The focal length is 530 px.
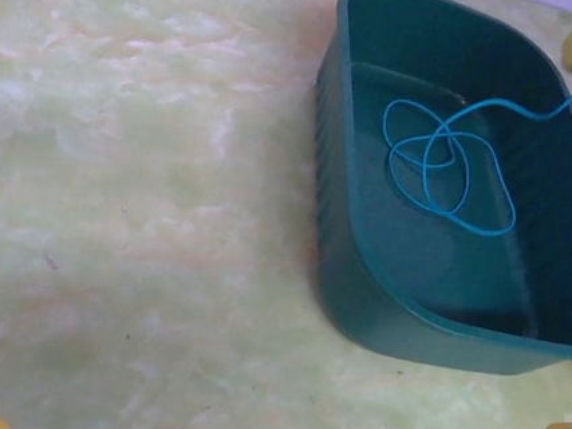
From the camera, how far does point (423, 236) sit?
32.2 cm

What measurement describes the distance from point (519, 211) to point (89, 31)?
0.296 m

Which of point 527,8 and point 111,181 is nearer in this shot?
point 111,181

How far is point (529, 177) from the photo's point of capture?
0.353 metres

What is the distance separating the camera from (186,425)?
217 millimetres

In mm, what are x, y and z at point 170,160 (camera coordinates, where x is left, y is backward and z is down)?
(64, -291, -30)

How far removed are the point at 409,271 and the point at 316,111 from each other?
0.381ft

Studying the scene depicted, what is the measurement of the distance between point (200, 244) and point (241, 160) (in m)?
0.065

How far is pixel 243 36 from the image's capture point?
14.61 inches

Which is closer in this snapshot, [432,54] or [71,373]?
[71,373]

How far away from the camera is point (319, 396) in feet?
0.805

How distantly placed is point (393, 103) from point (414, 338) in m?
0.201

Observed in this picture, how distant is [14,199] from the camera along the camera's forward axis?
0.245m

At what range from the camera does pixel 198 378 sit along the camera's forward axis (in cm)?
23.0

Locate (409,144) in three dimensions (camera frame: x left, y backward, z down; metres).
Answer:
(-0.084, -0.365, -0.047)

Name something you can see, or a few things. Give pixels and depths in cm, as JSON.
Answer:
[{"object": "bare table", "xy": [42, 197], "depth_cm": 25.1}]

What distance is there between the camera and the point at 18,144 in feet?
0.861

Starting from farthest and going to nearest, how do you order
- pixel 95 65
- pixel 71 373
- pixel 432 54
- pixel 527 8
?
pixel 527 8 > pixel 432 54 > pixel 95 65 > pixel 71 373
